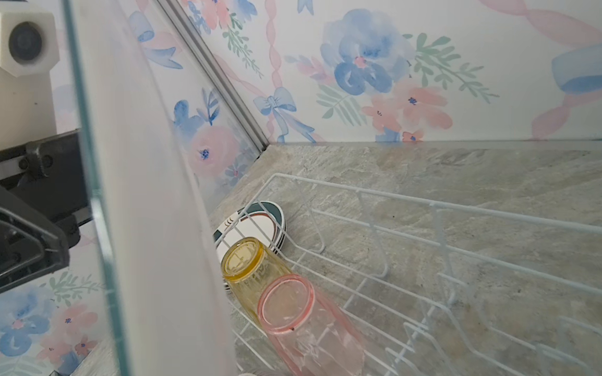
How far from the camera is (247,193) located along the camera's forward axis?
31.10 inches

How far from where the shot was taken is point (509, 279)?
0.396 metres

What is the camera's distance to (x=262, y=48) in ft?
2.368

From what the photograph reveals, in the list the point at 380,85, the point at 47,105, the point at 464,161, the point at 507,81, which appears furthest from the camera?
the point at 380,85

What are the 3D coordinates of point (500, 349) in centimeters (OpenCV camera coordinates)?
(16.8, 13.4, 35.3)

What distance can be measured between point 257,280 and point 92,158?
0.374 metres

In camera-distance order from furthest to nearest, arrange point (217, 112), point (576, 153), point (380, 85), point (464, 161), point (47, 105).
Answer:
point (217, 112) > point (380, 85) > point (464, 161) > point (576, 153) > point (47, 105)

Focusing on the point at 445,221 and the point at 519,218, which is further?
the point at 445,221

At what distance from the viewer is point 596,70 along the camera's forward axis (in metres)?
0.448

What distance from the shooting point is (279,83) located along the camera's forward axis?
765 mm

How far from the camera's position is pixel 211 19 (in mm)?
752

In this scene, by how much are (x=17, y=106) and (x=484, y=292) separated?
1.418 ft

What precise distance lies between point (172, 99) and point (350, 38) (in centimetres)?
43.7

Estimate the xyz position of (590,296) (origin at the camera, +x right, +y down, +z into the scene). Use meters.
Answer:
(0.235, 0.087, 0.358)

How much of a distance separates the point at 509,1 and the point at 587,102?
0.448 feet

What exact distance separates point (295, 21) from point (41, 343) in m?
0.795

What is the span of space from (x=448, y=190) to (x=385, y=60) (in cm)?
20.3

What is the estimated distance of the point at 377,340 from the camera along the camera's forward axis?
16.00 inches

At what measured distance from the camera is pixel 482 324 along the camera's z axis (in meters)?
0.375

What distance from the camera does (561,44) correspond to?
17.57 inches

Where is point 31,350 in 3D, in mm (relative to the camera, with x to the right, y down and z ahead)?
(-575, 327, 631)

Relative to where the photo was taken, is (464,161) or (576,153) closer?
(576,153)

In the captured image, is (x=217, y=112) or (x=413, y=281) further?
(x=217, y=112)
